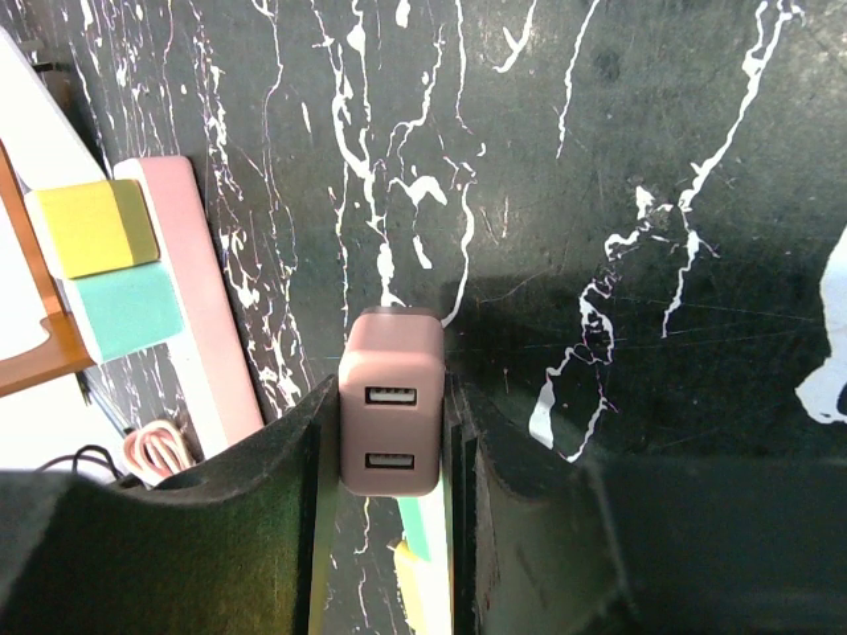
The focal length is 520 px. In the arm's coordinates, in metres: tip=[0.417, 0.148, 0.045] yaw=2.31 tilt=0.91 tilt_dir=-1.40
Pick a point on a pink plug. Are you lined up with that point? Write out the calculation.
Pink plug: pixel (389, 379)
Where the gripper would land, going straight down: (463, 348)
Gap right in the image ~ 0.015 m, ignoring height (the point only appears left of the landing spot because of the viewpoint)
Gap up in the image ~ 0.013 m, ignoring height (the point only appears below the landing spot because of the viewpoint)
Image right, in the arm's axes = (cos(yaw), sin(yaw)) = (cos(2.31), sin(2.31)) = (-0.674, 0.739)
Image up, in the arm's axes = (-sin(yaw), cos(yaw)) = (-0.739, -0.674)
Move = gap right * image right + gap up * image up = 0.015 * (-0.674, 0.739) + 0.013 * (-0.739, -0.674) = (-0.020, 0.002) m
Target = tip + move = (0.417, 0.148) + (-0.020, 0.002) = (0.397, 0.150) m
Length of the move = sqrt((-0.020)**2 + 0.002**2) = 0.02010 m
Lined up (within 0.02 m)? 0.02010 >= 0.02, so no
